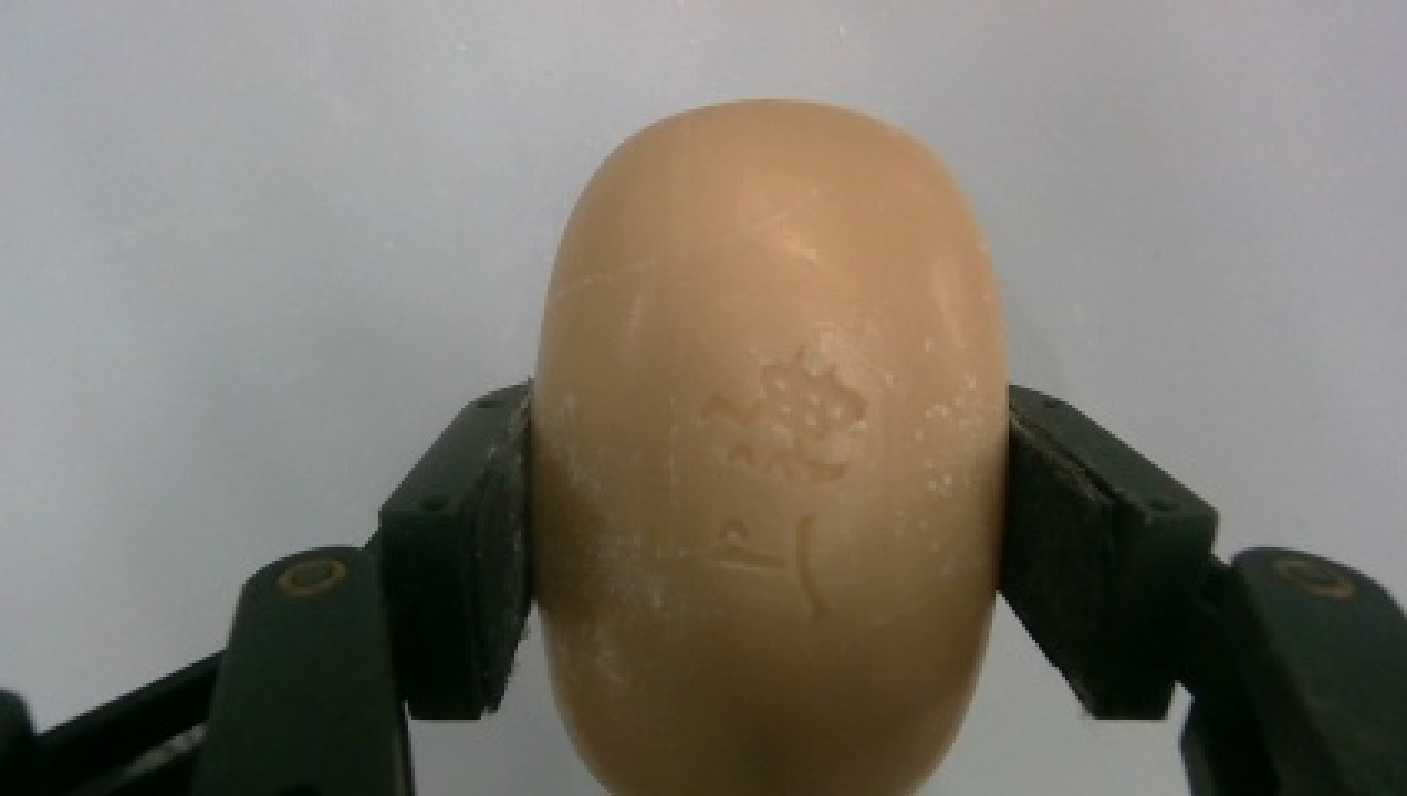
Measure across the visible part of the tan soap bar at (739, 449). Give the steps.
Physical size ≈ 5.5 cm
Edge pixels: (532, 449), (1003, 449)
Size in pixels = 1003 − 532 = 471 px
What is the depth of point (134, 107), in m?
0.14
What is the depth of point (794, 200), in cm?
7.7
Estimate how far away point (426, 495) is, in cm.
7.0
